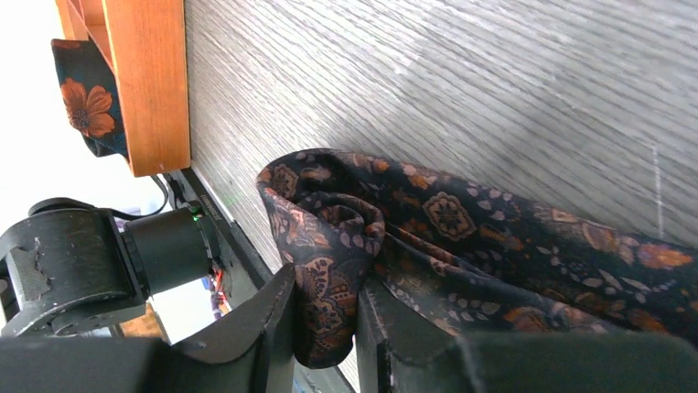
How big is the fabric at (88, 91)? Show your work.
Physical span: about 8.4 cm
Edge pixels: (79, 41), (100, 156)
Span in the image = sqrt((100 - 79)^2 + (156 - 41)^2) = 117 px
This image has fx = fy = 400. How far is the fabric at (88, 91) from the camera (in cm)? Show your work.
Distance from the camera = focal length * physical span / span in the image = 400 * 8.4 / 117 = 28.7 cm
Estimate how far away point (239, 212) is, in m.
0.292
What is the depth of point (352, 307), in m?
0.124
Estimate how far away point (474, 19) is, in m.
0.105
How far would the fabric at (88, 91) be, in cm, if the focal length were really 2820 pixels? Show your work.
Distance from the camera = focal length * physical span / span in the image = 2820 * 8.4 / 117 = 202.5 cm
